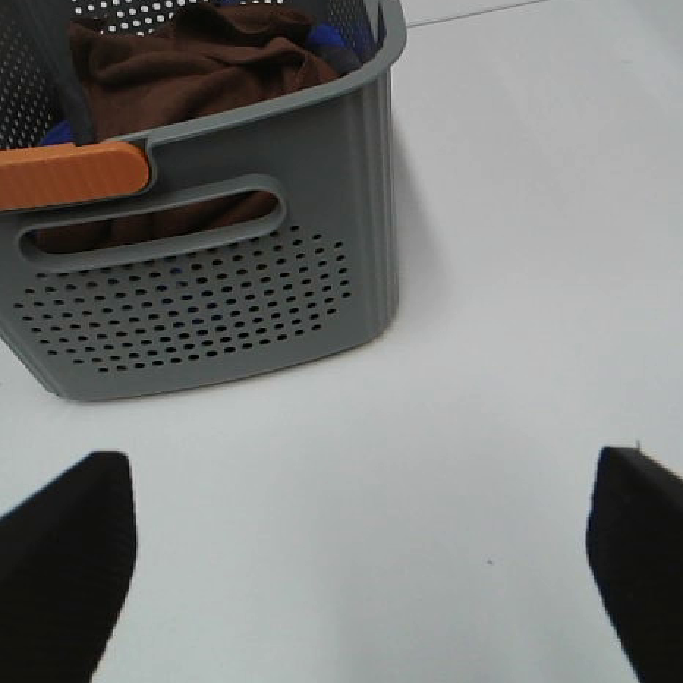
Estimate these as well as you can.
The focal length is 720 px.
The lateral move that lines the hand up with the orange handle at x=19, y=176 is 5 inches left.
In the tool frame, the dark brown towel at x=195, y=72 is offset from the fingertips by 4 inches left, 2 inches up and 15 inches forward.
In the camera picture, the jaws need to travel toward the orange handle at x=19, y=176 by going up.
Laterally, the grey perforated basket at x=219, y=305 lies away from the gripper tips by 3 inches left.
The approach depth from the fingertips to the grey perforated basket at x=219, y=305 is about 10 inches.
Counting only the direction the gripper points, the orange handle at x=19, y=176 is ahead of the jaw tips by 8 inches.
